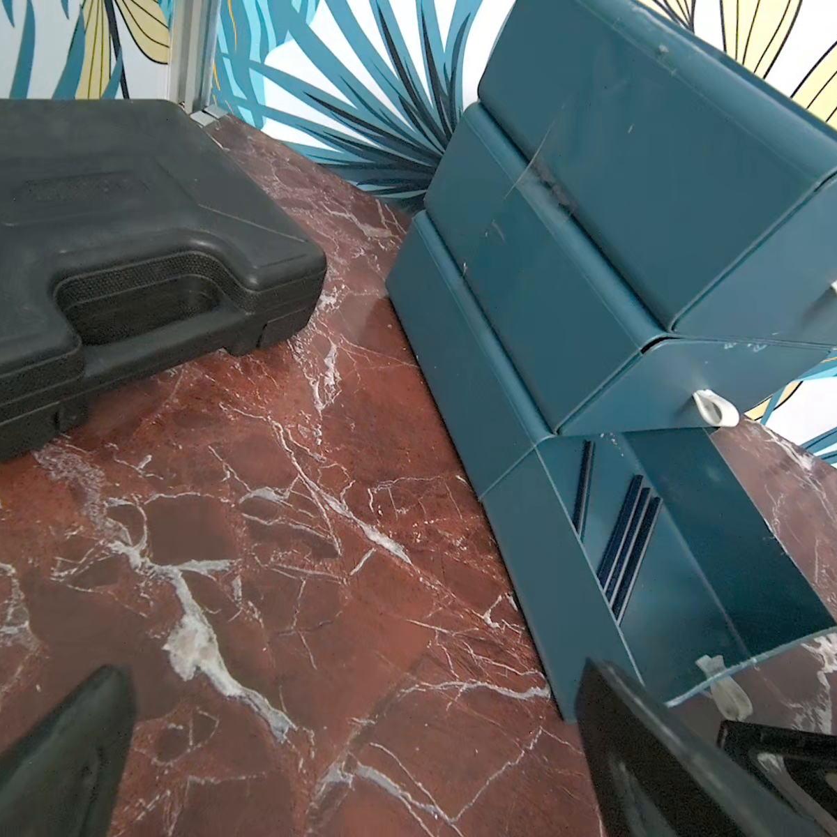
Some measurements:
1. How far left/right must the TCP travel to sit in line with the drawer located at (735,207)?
right by 14.4 centimeters
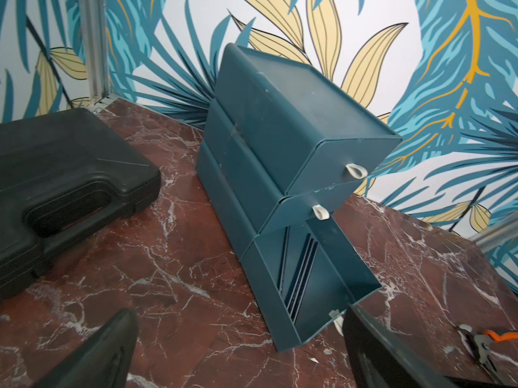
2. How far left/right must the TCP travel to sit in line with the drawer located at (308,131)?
right by 6.5 centimeters
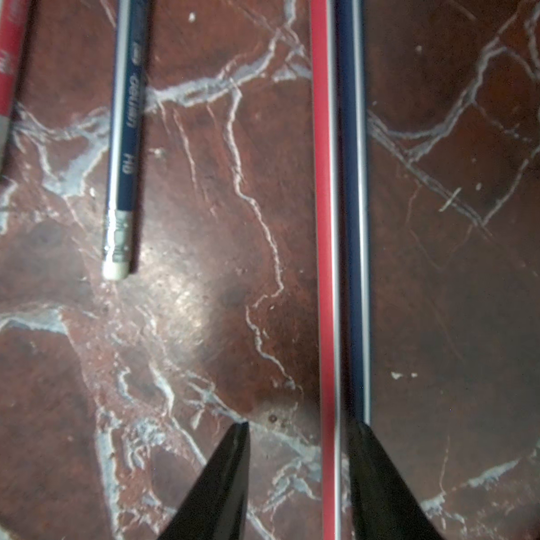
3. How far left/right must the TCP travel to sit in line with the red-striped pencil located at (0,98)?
left by 8.1 centimeters
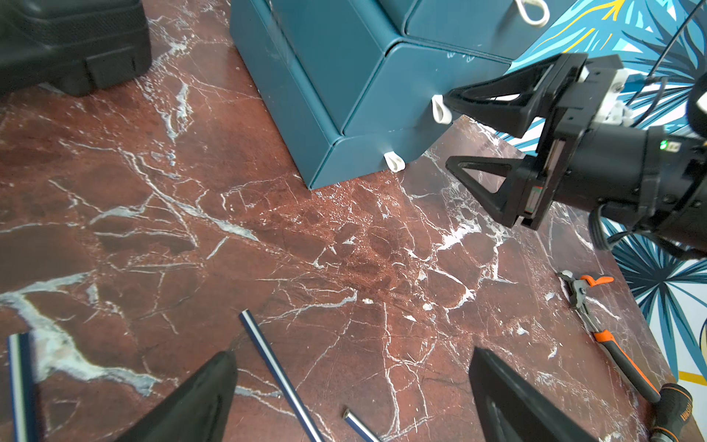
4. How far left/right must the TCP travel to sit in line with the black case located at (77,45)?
left by 17.9 centimeters
